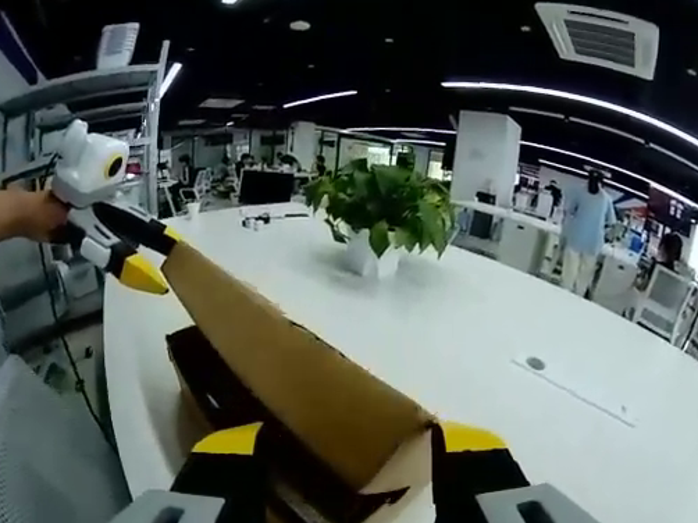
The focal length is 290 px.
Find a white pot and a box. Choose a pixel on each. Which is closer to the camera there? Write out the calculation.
White pot: at (363, 262), depth ≈ 73.2 cm
Box: at (348, 445), depth ≈ 9.6 cm
Depths: 9.6 < 73.2
Answer: box
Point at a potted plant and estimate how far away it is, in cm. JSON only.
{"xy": [388, 212], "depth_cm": 62.8}
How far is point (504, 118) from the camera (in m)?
4.186
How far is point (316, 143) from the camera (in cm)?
599.7
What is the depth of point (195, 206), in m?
1.300
